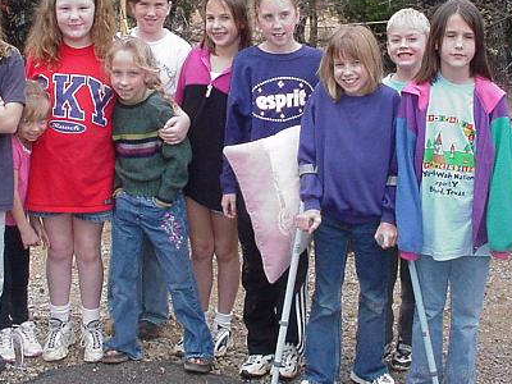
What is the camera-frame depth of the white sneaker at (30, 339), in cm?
408.2
